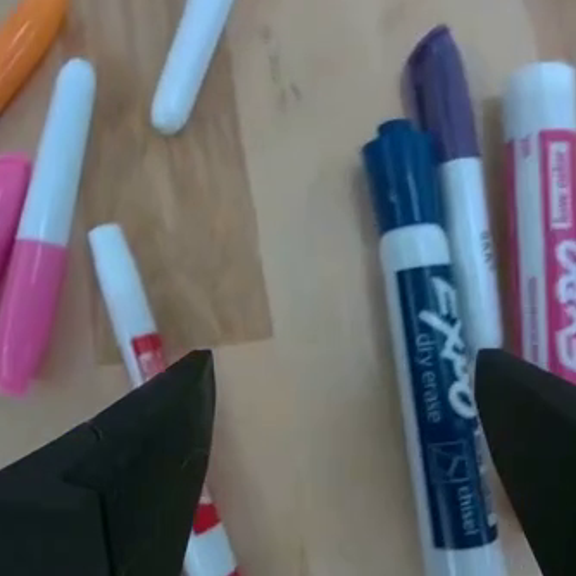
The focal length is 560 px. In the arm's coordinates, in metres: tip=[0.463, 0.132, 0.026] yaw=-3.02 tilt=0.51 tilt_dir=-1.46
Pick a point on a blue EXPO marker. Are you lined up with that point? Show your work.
Blue EXPO marker: pixel (430, 373)
Where the gripper would land: (331, 364)
Error right in the picture ≈ 0.022 m
Error up in the picture ≈ -0.002 m
Picture right, in the arm's axes = (cos(yaw), sin(yaw)) = (cos(-3.02), sin(-3.02)) = (-0.993, -0.121)
Picture up, in the arm's axes = (-sin(yaw), cos(yaw)) = (0.121, -0.993)
Move = error right × picture right + error up × picture up = 0.022 × (-0.993, -0.121) + (-0.002) × (0.121, -0.993) = (-0.022, -0.001) m
New position = tip + move = (0.463, 0.132) + (-0.022, -0.001) = (0.441, 0.131) m
Distance to move = √((-0.022)² + (-0.001)²) = 0.022 m
Lined up (within 0.02 m)? 0.022 ≥ 0.02, so no
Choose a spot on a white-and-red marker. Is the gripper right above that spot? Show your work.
White-and-red marker: pixel (144, 347)
Where the gripper would land: (331, 364)
Error right in the picture ≈ -0.047 m
Error up in the picture ≈ 0.005 m
Picture right, in the arm's axes = (cos(yaw), sin(yaw)) = (cos(-3.02), sin(-3.02)) = (-0.993, -0.121)
Picture up, in the arm's axes = (-sin(yaw), cos(yaw)) = (0.121, -0.993)
Move = error right × picture right + error up × picture up = -0.047 × (-0.993, -0.121) + 0.005 × (0.121, -0.993) = (0.047, 0.001) m
New position = tip + move = (0.463, 0.132) + (0.047, 0.001) = (0.510, 0.133) m
Distance to move = √(0.047² + 0.001²) = 0.047 m
Lined up (within 0.02 m)? 0.047 ≥ 0.02, so no
